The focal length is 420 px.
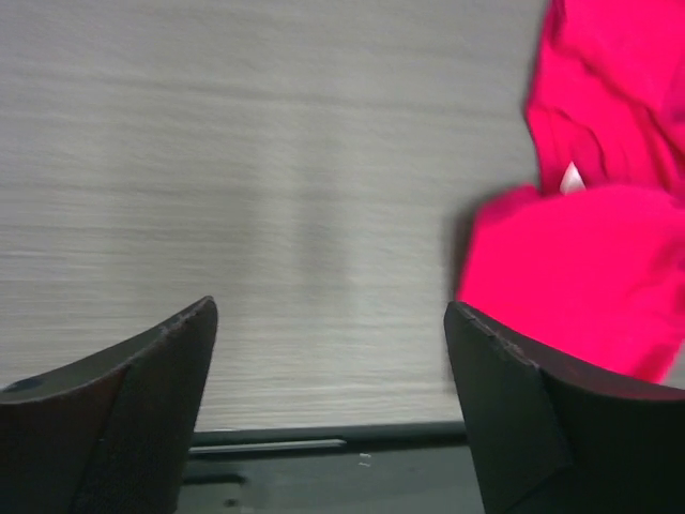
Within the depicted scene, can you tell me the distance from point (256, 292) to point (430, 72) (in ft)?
0.65

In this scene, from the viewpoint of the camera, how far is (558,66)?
31.1cm

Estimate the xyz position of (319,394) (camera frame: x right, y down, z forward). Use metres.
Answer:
(-0.017, 0.096, 0.299)

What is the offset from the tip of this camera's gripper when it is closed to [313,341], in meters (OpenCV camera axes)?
(-0.018, 0.039, 0.146)

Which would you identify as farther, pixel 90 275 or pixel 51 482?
pixel 90 275

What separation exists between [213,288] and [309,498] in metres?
0.17

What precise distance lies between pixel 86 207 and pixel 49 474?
238mm

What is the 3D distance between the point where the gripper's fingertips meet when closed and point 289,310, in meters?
0.15

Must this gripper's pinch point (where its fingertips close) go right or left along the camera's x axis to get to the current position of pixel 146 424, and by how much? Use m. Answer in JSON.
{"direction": "left", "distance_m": 0.042}

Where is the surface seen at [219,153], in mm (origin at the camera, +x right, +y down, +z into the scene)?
(-81, -69, 274)

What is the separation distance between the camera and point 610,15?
31.4 centimetres

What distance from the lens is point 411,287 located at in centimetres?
30.7

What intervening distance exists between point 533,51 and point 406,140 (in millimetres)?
123

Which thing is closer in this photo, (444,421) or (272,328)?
(272,328)

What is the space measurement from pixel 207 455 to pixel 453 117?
0.29 m

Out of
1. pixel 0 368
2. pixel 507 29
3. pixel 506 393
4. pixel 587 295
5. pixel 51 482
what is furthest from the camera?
pixel 587 295

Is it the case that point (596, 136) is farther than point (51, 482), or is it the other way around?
point (596, 136)

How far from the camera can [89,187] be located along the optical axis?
0.26 meters

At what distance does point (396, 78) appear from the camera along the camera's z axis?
294 mm

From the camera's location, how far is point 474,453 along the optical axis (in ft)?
0.40

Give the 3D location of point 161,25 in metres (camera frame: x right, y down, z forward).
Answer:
(-0.115, -0.147, 0.261)

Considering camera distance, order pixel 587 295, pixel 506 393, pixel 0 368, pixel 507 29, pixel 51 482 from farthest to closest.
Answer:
pixel 587 295 → pixel 507 29 → pixel 0 368 → pixel 506 393 → pixel 51 482

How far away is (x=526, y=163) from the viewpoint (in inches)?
12.54

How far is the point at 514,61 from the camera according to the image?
0.31 metres

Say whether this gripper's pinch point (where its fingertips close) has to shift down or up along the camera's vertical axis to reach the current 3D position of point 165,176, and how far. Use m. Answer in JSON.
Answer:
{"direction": "up", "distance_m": 0.072}

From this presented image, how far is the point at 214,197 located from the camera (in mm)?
275

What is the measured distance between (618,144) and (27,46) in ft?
1.36
